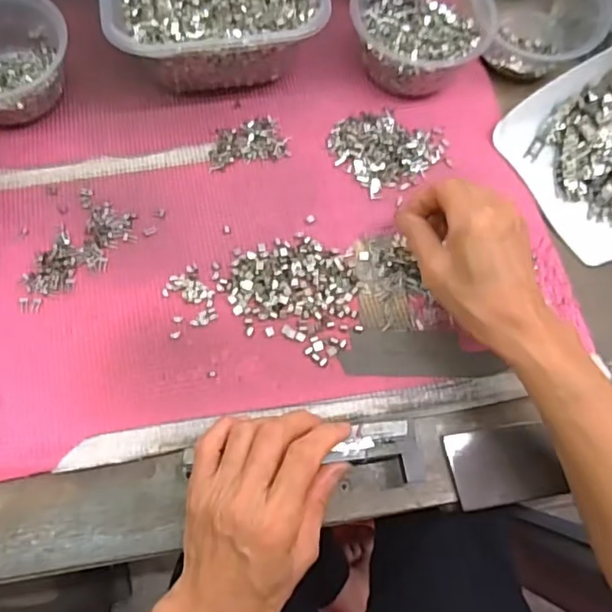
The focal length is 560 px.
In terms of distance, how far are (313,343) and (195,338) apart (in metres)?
0.08

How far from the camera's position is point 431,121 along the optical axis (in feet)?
1.57

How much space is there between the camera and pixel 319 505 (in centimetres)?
34.3

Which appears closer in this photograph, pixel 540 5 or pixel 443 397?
pixel 443 397

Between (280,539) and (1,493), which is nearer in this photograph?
(280,539)

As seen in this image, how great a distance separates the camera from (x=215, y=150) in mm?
449

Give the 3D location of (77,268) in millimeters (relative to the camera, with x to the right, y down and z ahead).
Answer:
(-169, -28, 405)

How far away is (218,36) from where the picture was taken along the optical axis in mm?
420

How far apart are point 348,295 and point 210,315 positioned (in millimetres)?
103

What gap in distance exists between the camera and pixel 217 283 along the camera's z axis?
0.41 meters

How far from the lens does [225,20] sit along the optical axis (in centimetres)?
44.4

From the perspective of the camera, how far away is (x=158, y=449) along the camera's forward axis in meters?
0.37

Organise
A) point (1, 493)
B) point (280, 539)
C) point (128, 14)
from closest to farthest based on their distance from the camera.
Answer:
point (280, 539) < point (1, 493) < point (128, 14)

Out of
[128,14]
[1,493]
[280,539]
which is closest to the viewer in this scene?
[280,539]

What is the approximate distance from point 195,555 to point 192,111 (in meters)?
0.34

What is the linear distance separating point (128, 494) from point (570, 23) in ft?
1.76

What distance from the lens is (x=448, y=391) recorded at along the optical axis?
397 mm

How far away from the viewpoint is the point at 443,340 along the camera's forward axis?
1.343 feet

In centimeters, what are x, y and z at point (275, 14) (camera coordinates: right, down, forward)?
(-2.5, -23.5, 44.1)

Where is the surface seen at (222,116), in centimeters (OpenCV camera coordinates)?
(-7.2, -16.2, 46.8)

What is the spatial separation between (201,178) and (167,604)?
0.30 meters

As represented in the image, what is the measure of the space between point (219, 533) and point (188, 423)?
84 millimetres

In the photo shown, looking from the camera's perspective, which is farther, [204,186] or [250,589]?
[204,186]
